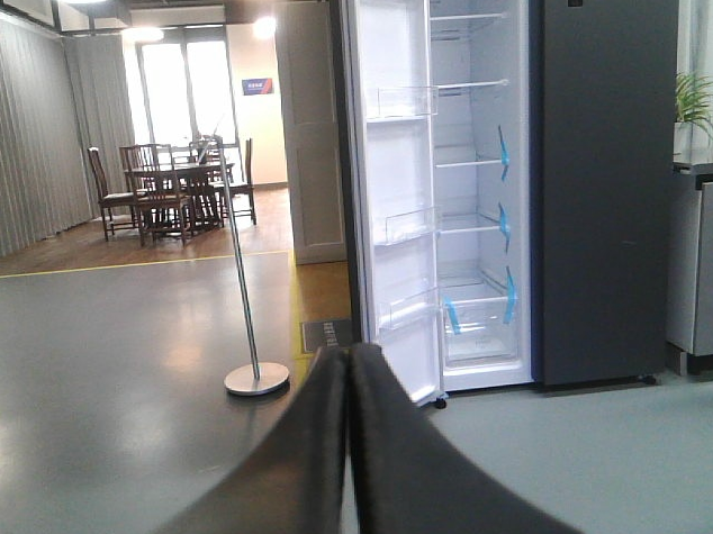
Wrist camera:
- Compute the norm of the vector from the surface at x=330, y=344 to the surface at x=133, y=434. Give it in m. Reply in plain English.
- 1.00 metres
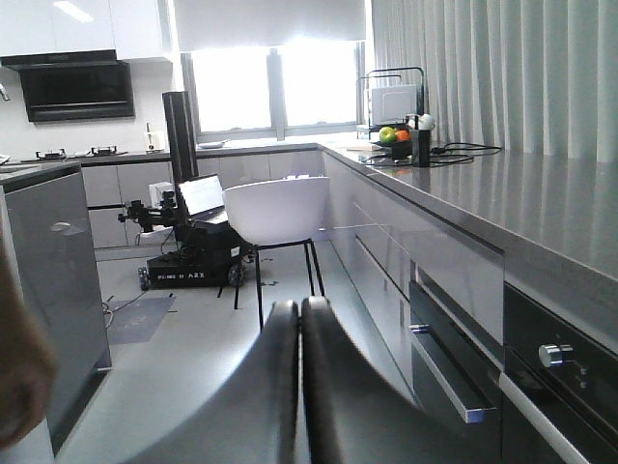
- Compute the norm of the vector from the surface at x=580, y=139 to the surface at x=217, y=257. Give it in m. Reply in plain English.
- 2.20 metres
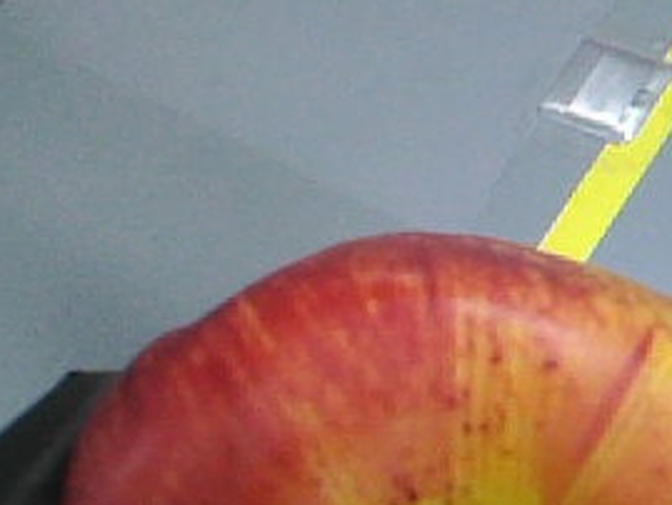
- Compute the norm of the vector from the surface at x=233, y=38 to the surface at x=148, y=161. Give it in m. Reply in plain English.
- 0.20 metres
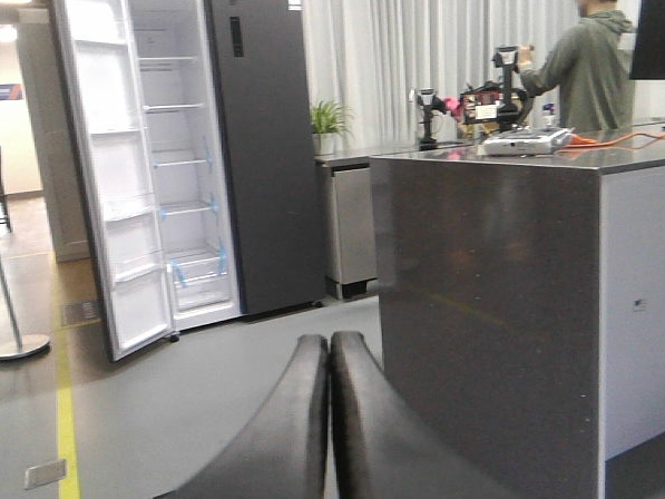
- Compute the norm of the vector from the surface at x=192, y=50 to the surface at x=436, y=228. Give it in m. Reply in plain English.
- 1.98 metres
